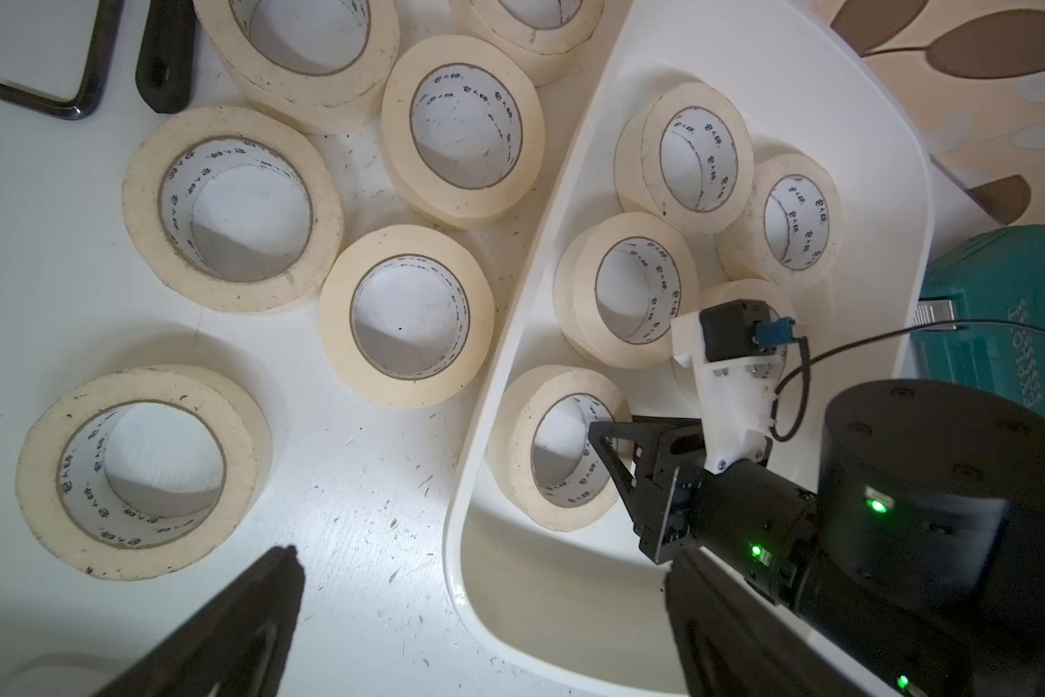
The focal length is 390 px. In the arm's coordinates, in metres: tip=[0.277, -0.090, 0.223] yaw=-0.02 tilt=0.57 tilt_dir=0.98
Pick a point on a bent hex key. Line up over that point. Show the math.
Bent hex key: pixel (49, 103)
Spot straight below the gripper: (396, 418)
Gap right in the picture ≈ -0.199 m
Gap up in the picture ≈ 0.187 m
Picture right, in the arm's axes = (cos(yaw), sin(yaw)) = (cos(-0.02), sin(-0.02)) = (1.000, -0.020)
Picture up, in the arm's axes = (-sin(yaw), cos(yaw)) = (0.020, 1.000)
Move = gap right × picture right + gap up × picture up = -0.199 × (1.000, -0.020) + 0.187 × (0.020, 1.000) = (-0.195, 0.191) m
Goal = tip + move = (0.277, -0.090) + (-0.195, 0.191) = (0.082, 0.101) m
Distance to move = √((-0.195)² + 0.191²) = 0.273 m
Lined up to begin with (within 0.02 m)? 0.273 ≥ 0.02, so no
